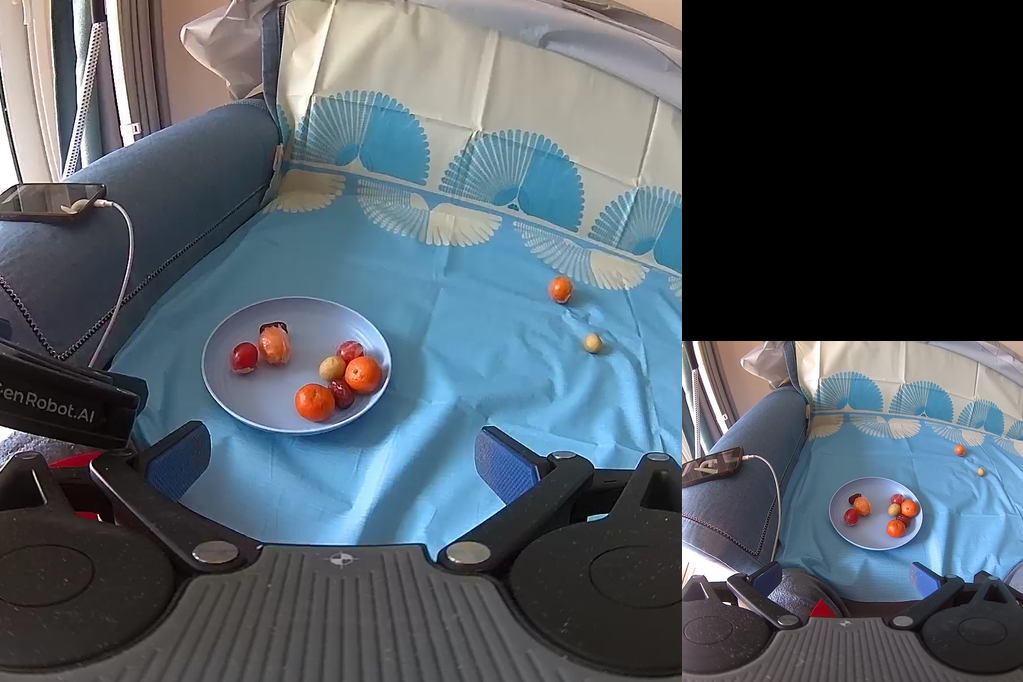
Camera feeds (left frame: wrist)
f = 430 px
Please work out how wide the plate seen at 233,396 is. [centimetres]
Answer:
Something like 20 cm.
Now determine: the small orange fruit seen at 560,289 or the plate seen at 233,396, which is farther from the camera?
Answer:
The small orange fruit, I'd say.
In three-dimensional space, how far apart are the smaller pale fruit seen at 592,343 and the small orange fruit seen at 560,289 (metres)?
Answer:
That's roughly 0.10 m.
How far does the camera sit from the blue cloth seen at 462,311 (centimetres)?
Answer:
56 cm or so.
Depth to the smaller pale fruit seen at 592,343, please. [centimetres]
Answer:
Close to 50 cm.
